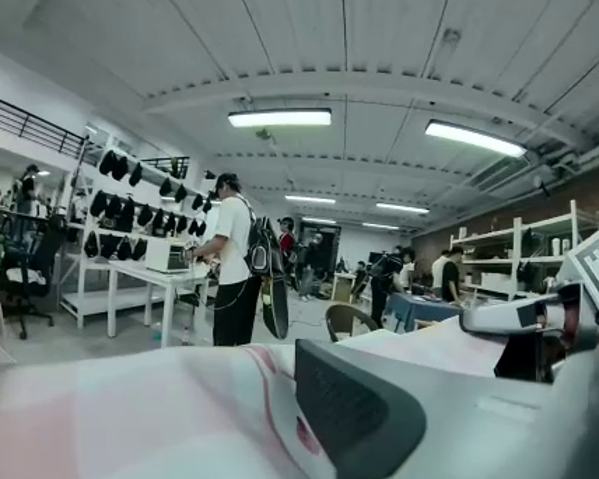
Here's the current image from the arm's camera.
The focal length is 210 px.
(1) From the viewpoint of this shot, is the point at (177,342) under 3 meters away?
Solution: Yes.
(2) What distance is the point at (332,123) from the camera at?
Solution: That's 2.56 meters.
(3) How far away from the viewer does the point at (227,126) sit?
Solution: Around 2.74 meters.
(4) How far does the point at (263,220) lie from the point of view of this shot?
Solution: It's 1.40 meters away.
